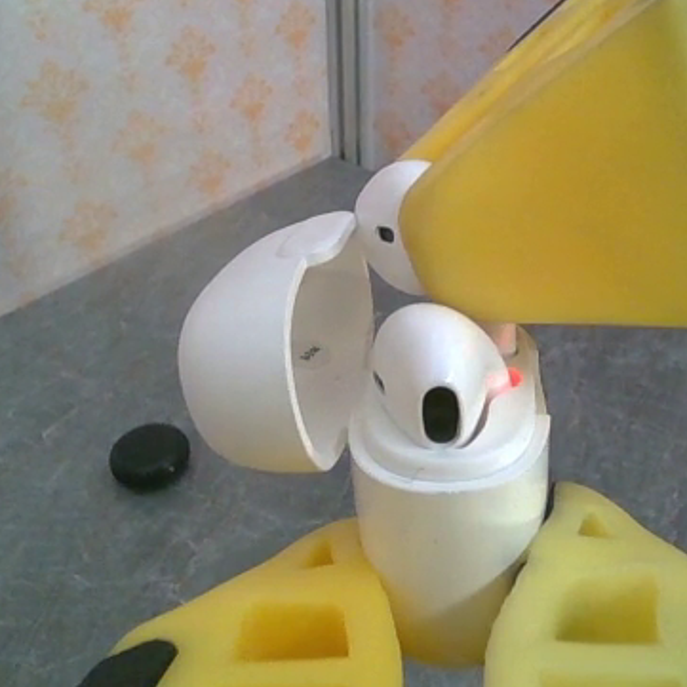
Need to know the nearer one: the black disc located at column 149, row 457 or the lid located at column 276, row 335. the lid
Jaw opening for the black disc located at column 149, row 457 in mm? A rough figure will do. 48 millimetres
